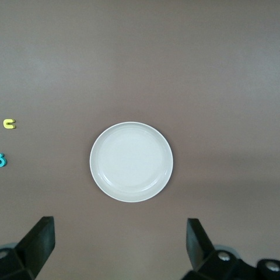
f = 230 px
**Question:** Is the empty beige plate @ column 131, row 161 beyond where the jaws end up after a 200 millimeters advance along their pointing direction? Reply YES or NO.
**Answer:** YES.

